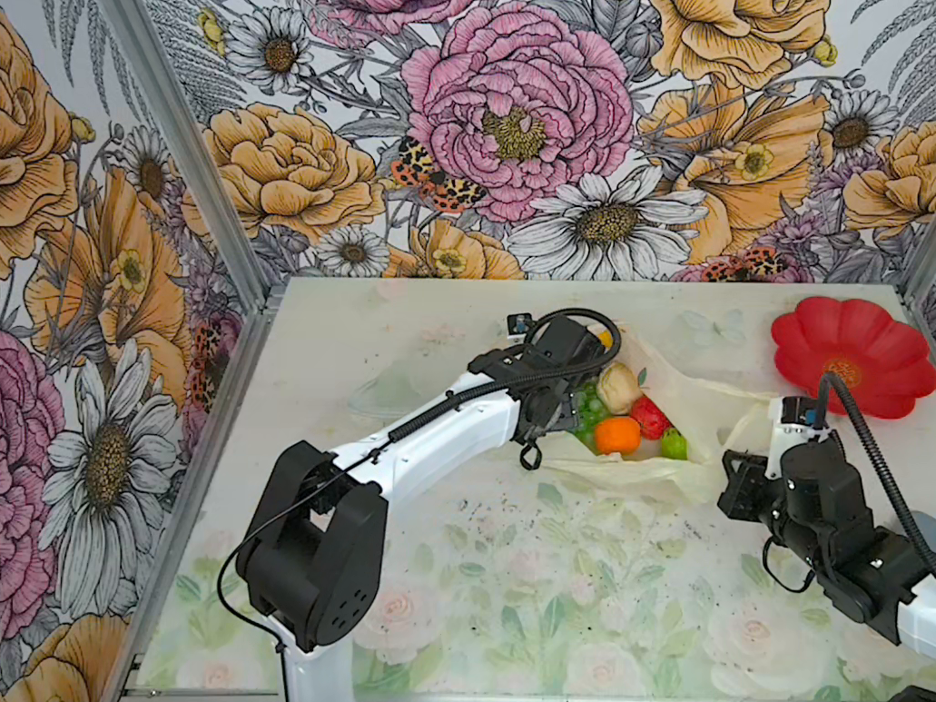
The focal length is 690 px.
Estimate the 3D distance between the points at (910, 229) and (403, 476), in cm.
103.3
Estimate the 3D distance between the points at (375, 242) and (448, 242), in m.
0.128
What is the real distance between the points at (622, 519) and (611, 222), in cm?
50.4
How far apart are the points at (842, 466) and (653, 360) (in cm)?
34.1
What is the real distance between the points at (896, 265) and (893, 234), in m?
0.081
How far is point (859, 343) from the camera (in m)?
1.157
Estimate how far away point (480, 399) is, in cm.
60.9
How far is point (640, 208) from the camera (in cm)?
114.9
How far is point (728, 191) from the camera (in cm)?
113.1
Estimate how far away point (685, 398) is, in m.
0.929
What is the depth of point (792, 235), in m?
1.196
